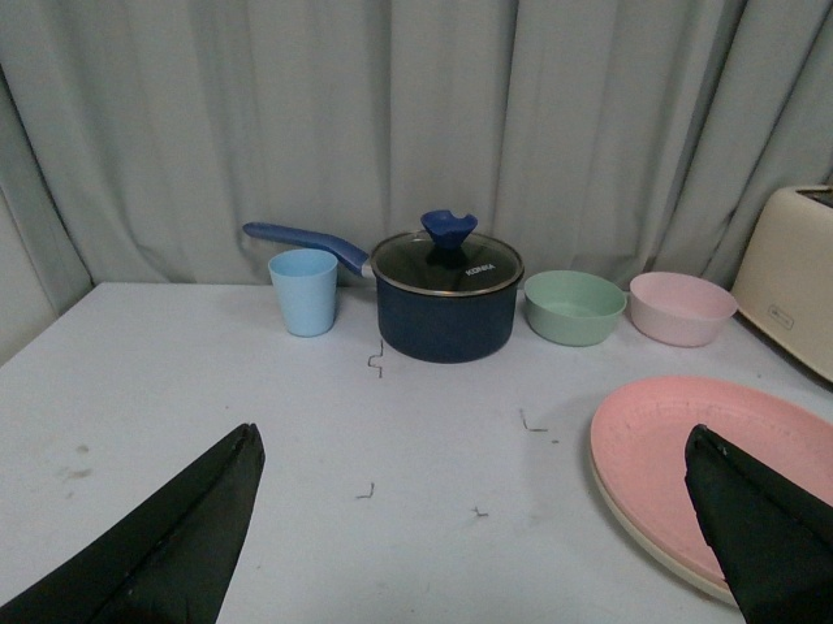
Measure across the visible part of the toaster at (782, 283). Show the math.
True size ≈ 18.2 cm
Endpoints: (782, 189), (782, 346)
Size in the image = 346 - 189 = 157 px
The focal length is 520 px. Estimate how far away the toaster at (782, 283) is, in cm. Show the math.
Depth = focal length * true size / size in the image = 520 * 18.2 / 157 = 60.3 cm
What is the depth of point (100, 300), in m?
0.678
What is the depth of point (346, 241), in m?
0.646
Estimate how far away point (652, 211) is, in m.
0.626
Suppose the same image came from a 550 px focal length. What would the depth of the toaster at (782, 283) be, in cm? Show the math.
Depth = focal length * true size / size in the image = 550 * 18.2 / 157 = 63.8 cm
